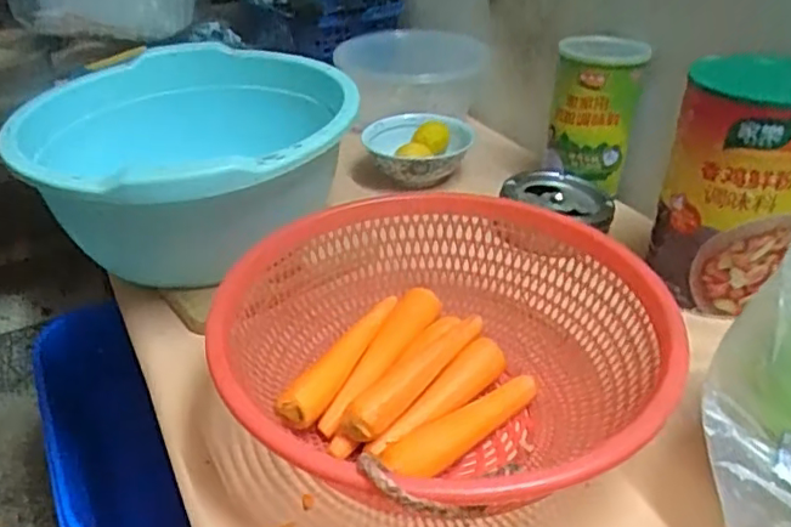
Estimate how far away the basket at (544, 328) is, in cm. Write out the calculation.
Edge pixels: (207, 358), (690, 358)
True span ≈ 38.6 cm
Apparent span = 690 − 207 = 483 px
Focal length ≈ 680 px
Distance = focal length × true span ÷ apparent span = 680 × 38.6 ÷ 483 = 54.3 cm
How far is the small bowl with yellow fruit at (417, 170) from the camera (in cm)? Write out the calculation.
Edge pixels: (360, 141), (473, 141)
True span ≈ 15.1 cm
Apparent span = 473 − 360 = 113 px
Distance = focal length × true span ÷ apparent span = 680 × 15.1 ÷ 113 = 90.9 cm
